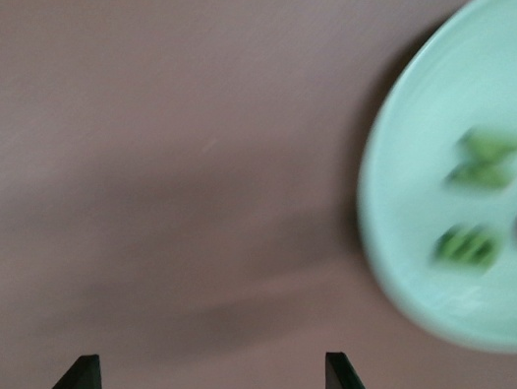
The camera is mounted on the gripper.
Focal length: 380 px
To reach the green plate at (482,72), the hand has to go right.
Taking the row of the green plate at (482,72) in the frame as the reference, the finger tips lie below it.
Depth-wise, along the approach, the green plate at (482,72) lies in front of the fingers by 4.8 cm.
